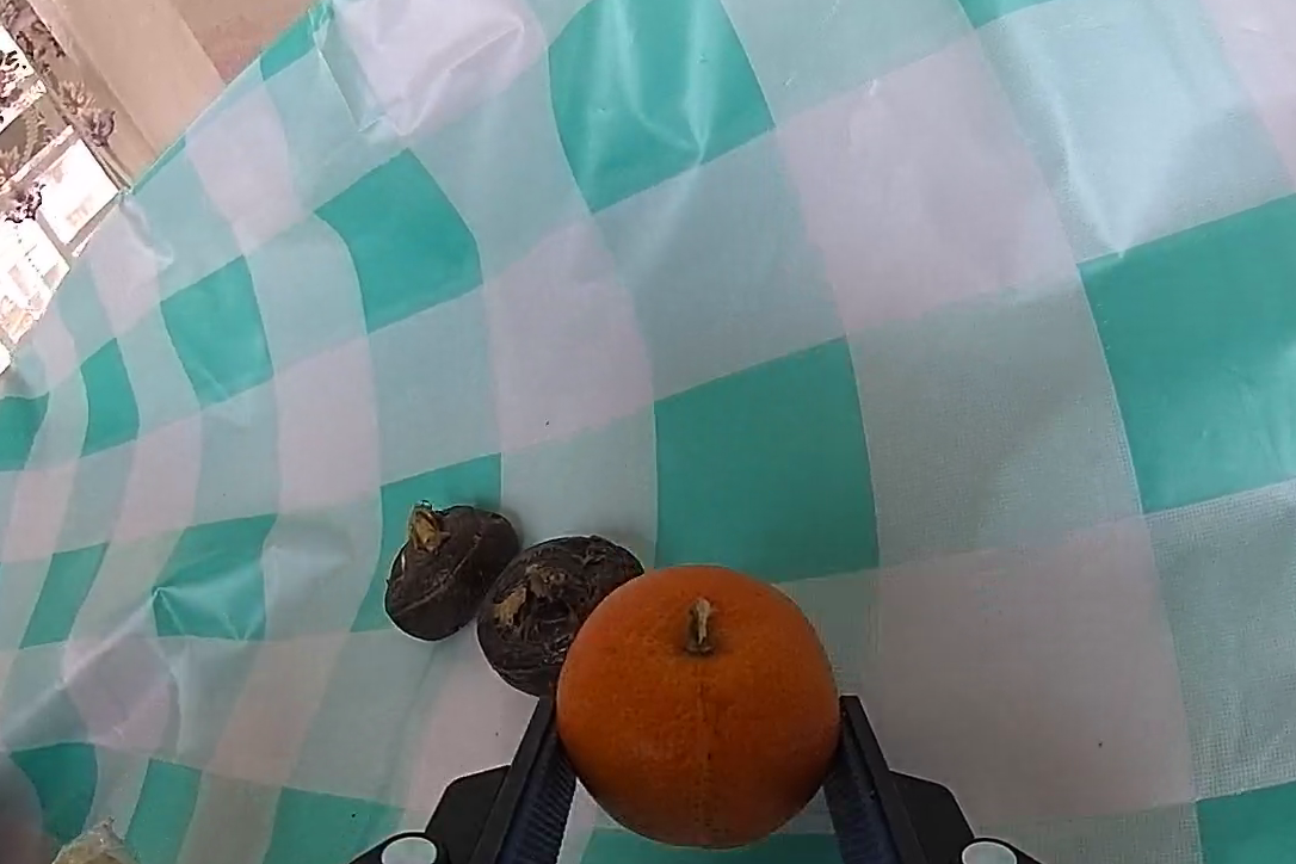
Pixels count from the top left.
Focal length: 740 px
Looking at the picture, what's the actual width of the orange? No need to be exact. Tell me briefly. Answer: The real width of the orange is roughly 4 cm.
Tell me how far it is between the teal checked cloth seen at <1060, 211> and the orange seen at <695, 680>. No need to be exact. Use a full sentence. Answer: The teal checked cloth seen at <1060, 211> and the orange seen at <695, 680> sit about 12 cm from each other.
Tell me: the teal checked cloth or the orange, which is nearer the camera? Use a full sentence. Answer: Looking at the teal checked cloth and the orange, what sits nearer the lens is the orange.
